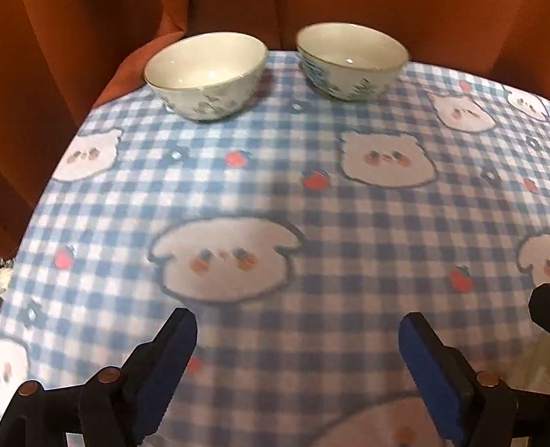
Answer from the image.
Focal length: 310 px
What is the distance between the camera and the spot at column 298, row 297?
220 mm
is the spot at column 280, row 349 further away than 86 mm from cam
Yes
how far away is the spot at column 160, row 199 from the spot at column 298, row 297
152 mm
